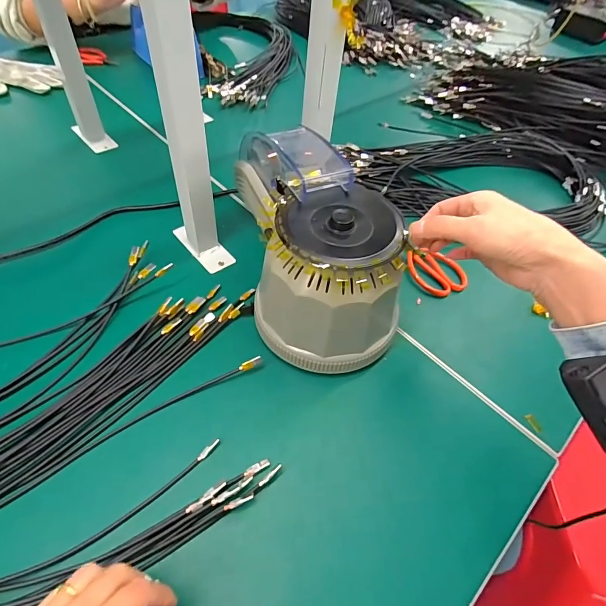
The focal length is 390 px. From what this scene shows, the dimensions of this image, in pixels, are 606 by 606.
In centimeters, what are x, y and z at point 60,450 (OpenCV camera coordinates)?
(-21.9, 13.3, 34.8)

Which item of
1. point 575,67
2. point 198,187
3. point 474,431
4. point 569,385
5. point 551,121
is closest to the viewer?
point 569,385

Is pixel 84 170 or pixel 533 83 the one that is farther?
pixel 533 83

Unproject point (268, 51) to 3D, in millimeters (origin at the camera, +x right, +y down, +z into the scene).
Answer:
(-83, -605, 927)

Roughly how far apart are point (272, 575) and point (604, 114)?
2.931ft

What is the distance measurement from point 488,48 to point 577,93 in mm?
531

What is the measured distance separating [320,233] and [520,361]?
26.7 centimetres

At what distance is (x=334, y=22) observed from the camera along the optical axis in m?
0.414

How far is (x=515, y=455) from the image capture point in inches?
14.58

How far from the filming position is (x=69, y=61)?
0.568 meters

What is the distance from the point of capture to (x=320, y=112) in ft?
1.604

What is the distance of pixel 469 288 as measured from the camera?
50.2cm

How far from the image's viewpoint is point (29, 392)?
0.382m

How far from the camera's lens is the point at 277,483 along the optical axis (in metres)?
0.339

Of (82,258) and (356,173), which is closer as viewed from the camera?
(82,258)

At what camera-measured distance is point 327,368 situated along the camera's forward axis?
40.2cm

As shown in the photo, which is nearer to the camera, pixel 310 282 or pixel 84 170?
pixel 310 282

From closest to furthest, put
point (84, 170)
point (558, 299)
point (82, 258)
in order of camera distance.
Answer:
point (558, 299) → point (82, 258) → point (84, 170)

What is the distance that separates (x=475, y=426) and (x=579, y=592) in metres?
0.452

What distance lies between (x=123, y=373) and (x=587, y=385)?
0.397 m

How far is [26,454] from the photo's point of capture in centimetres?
33.4

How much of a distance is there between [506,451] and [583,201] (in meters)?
0.471

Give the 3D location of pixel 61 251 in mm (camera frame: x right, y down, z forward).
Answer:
(-326, -69, 520)
